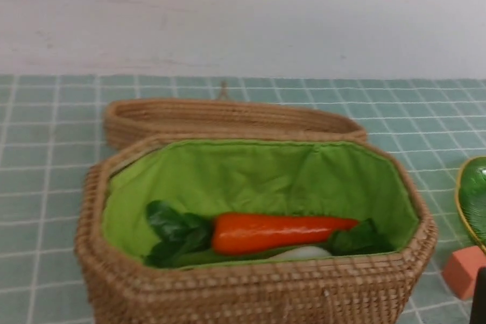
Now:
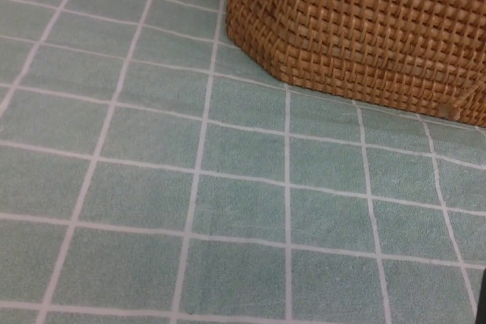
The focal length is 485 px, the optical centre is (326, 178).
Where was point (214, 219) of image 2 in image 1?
out of view
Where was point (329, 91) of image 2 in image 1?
out of view
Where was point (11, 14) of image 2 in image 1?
out of view
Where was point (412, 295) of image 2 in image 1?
out of view
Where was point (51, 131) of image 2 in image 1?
out of view
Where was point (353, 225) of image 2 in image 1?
out of view
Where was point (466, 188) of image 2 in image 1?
out of view
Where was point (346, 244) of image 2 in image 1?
out of view
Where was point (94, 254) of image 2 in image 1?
out of view
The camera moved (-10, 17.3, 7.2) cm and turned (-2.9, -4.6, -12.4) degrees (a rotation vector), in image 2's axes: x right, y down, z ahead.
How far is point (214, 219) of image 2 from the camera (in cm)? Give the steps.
Same point in image 1: out of view, so can't triangulate
Estimated depth: about 22.5 cm
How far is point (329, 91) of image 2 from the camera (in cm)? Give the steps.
Same point in image 1: out of view, so can't triangulate
Estimated depth: about 31.7 cm
